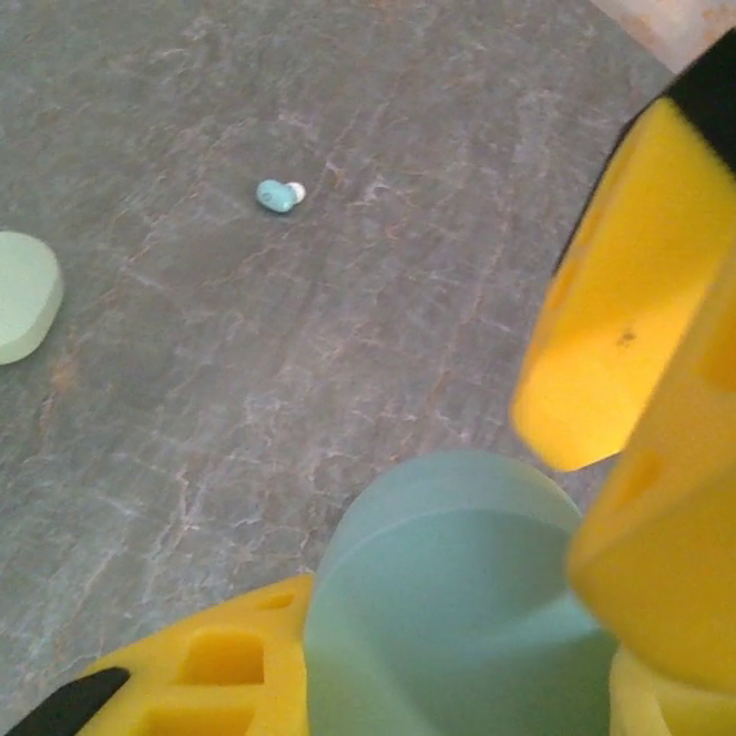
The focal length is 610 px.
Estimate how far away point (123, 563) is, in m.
0.256
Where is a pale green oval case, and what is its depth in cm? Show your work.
Location: (6, 296)
Endpoints: (16, 232), (16, 361)
Size in pixels = 361 - 232 = 129 px
Actual size ≈ 5.9 cm
Depth = focal length * actual size / size in pixels = 610 * 5.9 / 129 = 27.9 cm
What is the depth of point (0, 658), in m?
0.229
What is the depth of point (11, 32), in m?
0.338
